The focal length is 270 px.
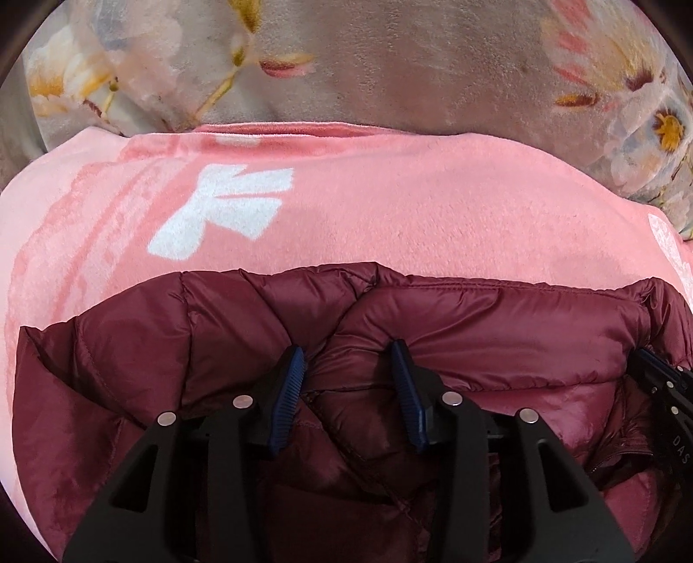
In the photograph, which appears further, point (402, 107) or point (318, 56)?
point (402, 107)

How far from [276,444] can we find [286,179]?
169mm

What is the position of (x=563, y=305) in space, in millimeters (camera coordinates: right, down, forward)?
(110, 13, 100)

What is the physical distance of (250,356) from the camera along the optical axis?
0.102 metres

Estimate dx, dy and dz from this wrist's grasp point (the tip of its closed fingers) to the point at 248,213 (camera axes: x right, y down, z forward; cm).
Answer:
(-6.2, -7.8, 3.0)

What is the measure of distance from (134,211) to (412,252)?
0.655ft

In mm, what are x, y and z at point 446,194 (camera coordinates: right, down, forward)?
(67, -57, 161)

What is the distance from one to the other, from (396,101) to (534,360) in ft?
0.694

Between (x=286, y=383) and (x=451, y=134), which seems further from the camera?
(x=451, y=134)

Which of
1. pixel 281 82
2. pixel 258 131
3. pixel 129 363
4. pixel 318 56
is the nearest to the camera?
pixel 129 363

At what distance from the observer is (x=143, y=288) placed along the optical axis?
101 mm

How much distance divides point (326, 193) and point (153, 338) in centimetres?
13.3

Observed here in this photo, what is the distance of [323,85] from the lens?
0.174m

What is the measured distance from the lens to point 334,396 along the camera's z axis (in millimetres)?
98

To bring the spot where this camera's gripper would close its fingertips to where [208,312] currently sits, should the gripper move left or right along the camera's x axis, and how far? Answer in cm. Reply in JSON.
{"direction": "left", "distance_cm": 5.9}

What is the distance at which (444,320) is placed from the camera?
0.357 ft

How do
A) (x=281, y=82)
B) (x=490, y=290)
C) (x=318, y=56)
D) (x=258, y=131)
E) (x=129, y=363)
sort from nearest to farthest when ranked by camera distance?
(x=129, y=363) → (x=490, y=290) → (x=318, y=56) → (x=281, y=82) → (x=258, y=131)

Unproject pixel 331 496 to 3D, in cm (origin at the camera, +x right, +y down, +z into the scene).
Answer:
(-0.5, 7.6, 7.1)

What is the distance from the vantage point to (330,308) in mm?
119

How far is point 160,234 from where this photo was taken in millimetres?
147

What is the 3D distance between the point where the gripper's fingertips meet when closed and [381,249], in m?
0.057

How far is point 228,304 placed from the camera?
10.7 cm

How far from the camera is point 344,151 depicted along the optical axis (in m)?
0.203

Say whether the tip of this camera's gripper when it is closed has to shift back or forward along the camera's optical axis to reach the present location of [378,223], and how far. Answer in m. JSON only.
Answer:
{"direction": "forward", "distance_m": 0.022}

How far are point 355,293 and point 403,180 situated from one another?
0.098m

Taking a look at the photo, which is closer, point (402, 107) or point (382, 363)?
point (382, 363)

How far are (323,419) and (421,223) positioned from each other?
0.117 metres
